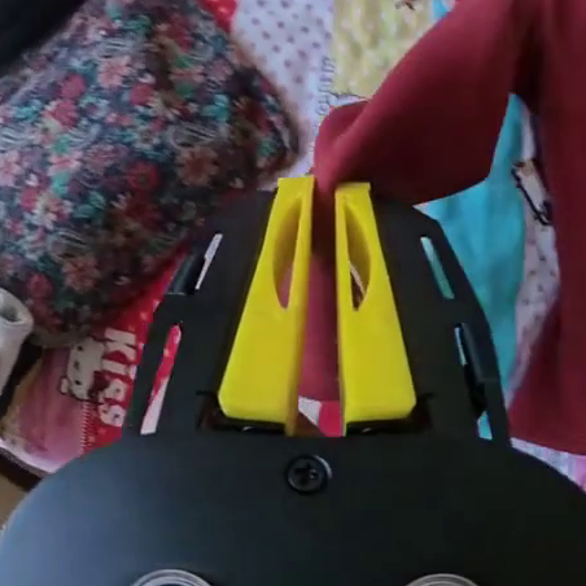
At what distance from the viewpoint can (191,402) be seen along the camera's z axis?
7.0cm

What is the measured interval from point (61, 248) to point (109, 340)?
0.114 meters

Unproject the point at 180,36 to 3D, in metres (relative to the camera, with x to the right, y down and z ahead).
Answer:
(-0.116, -0.239, 0.285)

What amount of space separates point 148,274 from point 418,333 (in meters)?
0.294

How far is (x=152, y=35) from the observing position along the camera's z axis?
27.0 cm

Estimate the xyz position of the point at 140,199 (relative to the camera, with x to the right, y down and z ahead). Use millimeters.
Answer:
(-124, -70, 275)

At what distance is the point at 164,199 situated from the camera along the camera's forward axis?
28.2 cm

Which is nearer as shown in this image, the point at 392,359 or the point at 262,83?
the point at 392,359

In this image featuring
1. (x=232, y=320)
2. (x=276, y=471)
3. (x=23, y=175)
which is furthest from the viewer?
(x=23, y=175)

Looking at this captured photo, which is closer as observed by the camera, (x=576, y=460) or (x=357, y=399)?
(x=357, y=399)

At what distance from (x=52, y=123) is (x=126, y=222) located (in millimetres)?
117

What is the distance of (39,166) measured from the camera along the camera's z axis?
262mm

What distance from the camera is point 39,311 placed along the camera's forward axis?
288mm

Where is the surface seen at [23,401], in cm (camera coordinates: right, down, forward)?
(-31.9, 14.9, 37.6)

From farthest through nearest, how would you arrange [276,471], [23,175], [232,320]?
[23,175]
[232,320]
[276,471]

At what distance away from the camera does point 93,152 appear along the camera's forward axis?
26.0 centimetres

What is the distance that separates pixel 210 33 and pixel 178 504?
1.203ft

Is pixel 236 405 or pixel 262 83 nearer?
pixel 236 405

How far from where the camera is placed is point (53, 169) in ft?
0.856

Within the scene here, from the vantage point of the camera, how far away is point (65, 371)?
363mm

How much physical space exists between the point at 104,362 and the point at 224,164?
0.770ft

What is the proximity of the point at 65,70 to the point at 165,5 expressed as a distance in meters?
0.122

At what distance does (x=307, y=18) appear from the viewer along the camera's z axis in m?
0.297
